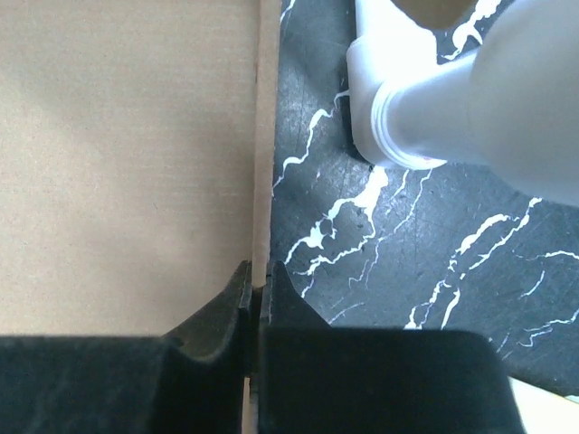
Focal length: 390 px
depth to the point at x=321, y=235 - 7.2 in
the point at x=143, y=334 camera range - 7.4 in
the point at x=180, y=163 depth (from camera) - 6.7 in
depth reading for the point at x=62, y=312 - 7.3 in
